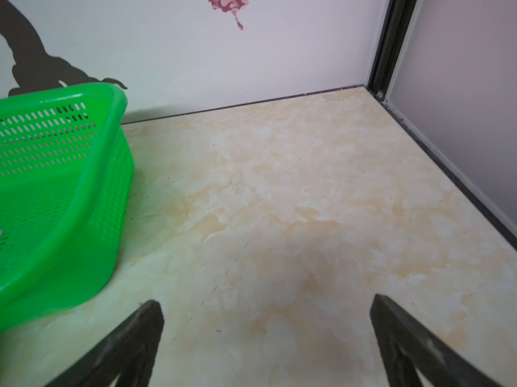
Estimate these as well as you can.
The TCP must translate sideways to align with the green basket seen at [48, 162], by 31 centimetres left.
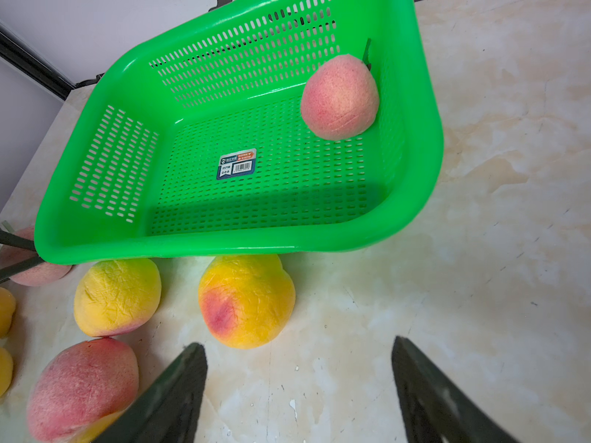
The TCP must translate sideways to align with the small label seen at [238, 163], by 8 centimetres left.
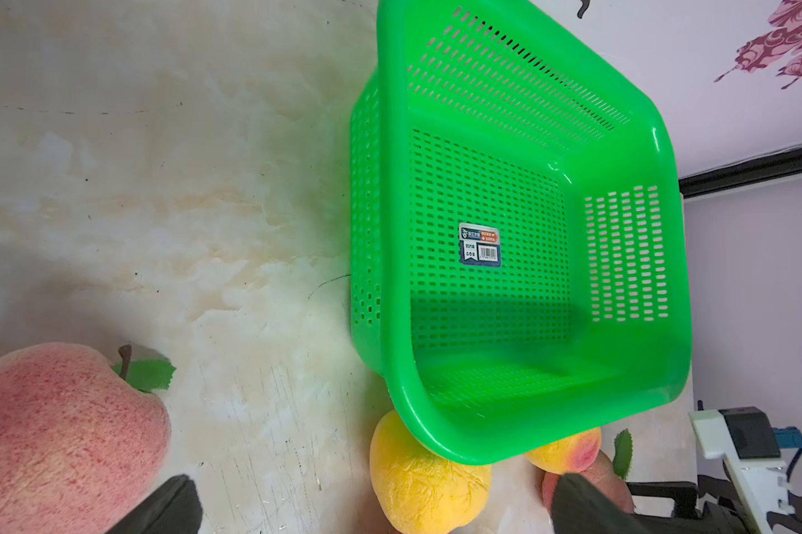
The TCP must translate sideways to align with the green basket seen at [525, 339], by 15 centimetres right.
